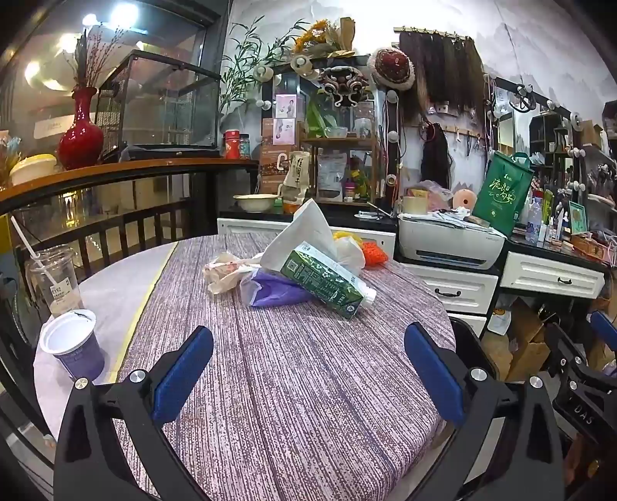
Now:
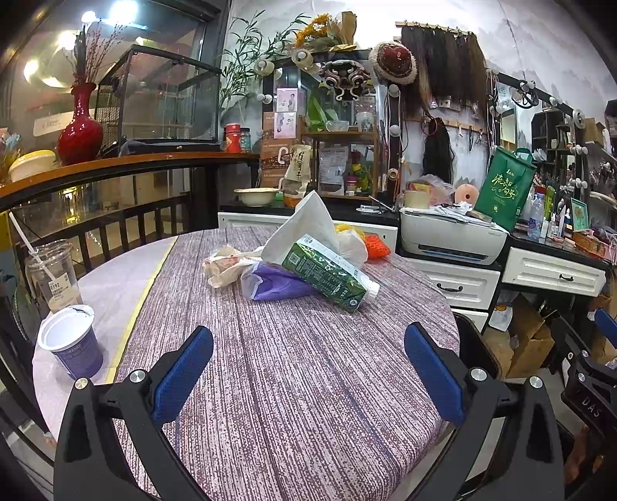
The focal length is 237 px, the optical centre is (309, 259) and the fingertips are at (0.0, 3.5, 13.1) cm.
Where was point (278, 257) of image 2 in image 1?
[276, 264]
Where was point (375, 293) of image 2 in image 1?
[372, 299]
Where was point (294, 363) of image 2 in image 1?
[292, 368]
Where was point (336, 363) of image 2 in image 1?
[333, 368]
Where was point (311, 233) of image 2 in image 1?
[309, 241]
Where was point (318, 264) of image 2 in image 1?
[315, 271]
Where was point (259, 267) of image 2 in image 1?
[258, 273]
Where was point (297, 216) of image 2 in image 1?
[295, 224]
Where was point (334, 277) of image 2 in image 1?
[331, 284]
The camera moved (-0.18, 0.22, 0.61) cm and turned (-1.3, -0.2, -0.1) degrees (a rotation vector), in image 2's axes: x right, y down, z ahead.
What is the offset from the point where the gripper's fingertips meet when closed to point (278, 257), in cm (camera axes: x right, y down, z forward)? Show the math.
Match in image 1: (276, 264)
Lens distortion: small
Without the rotation = (276, 264) rotated by (1.3, 0.2, 0.1) degrees = (277, 259)
Parallax in y = 259 - 257 = 2 px, too small to triangulate
Estimated depth ≈ 32.4 cm
Right of the camera = (x - centre x) * depth / focal length = (278 - 309) * 32.4 / 237 = -4.2 cm
Down from the camera = (y - centre y) * depth / focal length = (257 - 259) * 32.4 / 237 = -0.3 cm
From the fingertips = (right, down, depth) - fingertips = (-4.2, -0.3, 32.4) - (0.0, 3.5, 13.1) = (-4.2, -3.8, 19.3) cm
Would the fingertips close on that exact spot? no
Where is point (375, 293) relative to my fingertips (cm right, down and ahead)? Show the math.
Match in image 1: (372, 299)
Lens distortion: small
Without the rotation = (372, 299) rotated by (1.3, 0.2, 0.1) degrees = (373, 294)
Parallax in x = 373 - 375 = -2 px, too small to triangulate
Estimated depth ≈ 30.9 cm
Right of the camera ≈ 8.9 cm
Down from the camera ≈ 4.6 cm
From the fingertips = (right, down, depth) - fingertips = (8.9, 4.6, 30.9) - (0.0, 3.5, 13.1) = (8.9, 1.1, 17.8) cm
Would the fingertips close on that exact spot? no
